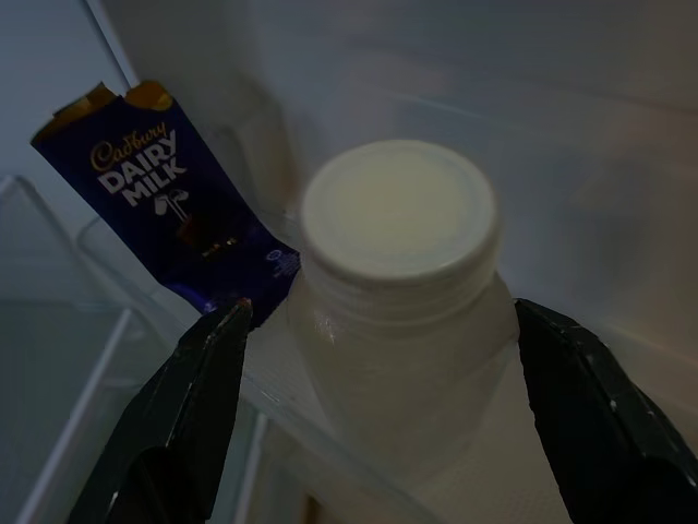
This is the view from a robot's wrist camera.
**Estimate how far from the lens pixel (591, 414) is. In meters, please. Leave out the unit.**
0.075

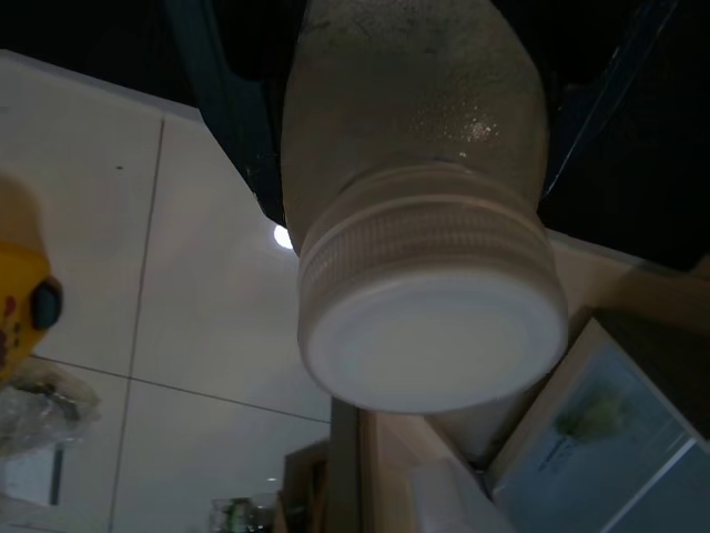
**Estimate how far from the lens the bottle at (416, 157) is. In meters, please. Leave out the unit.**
0.063

